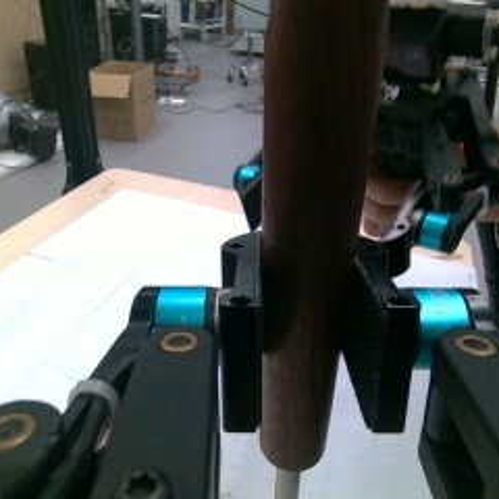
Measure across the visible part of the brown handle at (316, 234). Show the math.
True size ~ 1.8 cm
Endpoints: (263, 231), (357, 237)
Apparent size = sqrt((357 - 263)**2 + (237 - 231)**2) = 94 px
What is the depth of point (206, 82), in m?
3.954
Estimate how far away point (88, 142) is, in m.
1.413
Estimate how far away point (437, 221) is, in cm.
21.1
